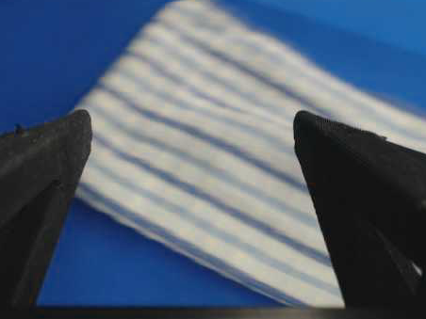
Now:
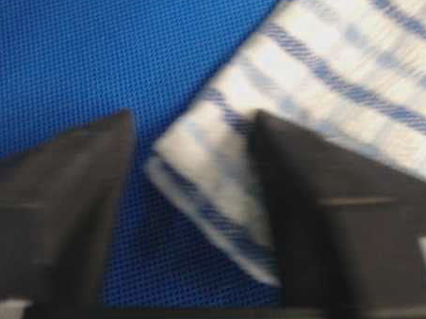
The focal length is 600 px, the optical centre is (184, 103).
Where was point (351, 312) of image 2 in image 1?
on the gripper
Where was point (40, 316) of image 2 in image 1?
on the gripper
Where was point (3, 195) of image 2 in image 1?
on the gripper
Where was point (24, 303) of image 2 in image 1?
on the gripper
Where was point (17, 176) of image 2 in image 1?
on the gripper
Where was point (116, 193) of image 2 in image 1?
on the gripper
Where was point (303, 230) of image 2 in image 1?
on the gripper
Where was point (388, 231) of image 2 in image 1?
on the gripper
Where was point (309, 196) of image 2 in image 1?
on the gripper
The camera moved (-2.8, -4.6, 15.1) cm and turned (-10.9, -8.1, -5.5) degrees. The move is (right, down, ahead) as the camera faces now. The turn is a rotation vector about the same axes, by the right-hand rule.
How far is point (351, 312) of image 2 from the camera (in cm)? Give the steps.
Same point in image 1: it moves with the camera, so can't triangulate
Estimated depth ≈ 8.5 cm
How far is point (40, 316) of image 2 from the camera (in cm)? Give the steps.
Same point in image 1: it moves with the camera, so can't triangulate
Estimated depth ≈ 9.3 cm
